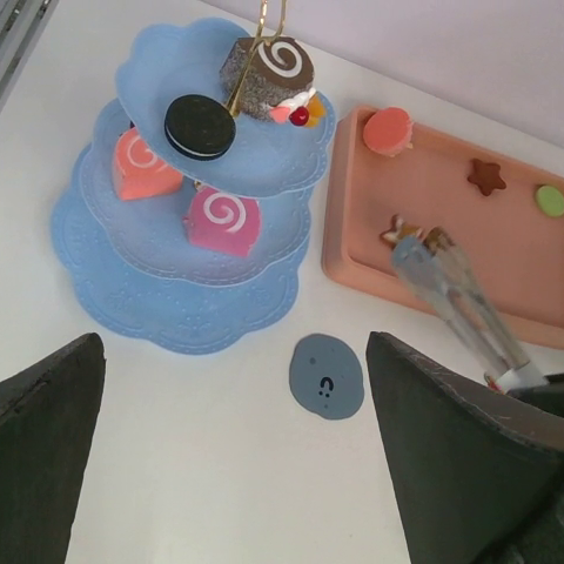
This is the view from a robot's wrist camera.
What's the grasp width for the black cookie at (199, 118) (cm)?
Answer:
4.6 cm
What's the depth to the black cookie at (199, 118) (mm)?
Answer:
325 mm
